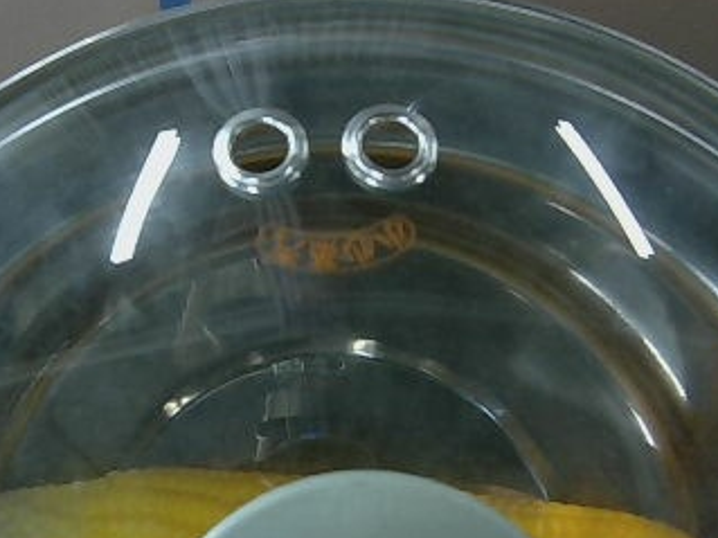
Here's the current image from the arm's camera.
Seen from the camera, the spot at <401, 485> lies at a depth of 0.163 meters.
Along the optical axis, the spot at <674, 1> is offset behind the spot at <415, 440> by 0.099 meters.
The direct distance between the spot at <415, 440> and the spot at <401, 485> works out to 0.085 meters.
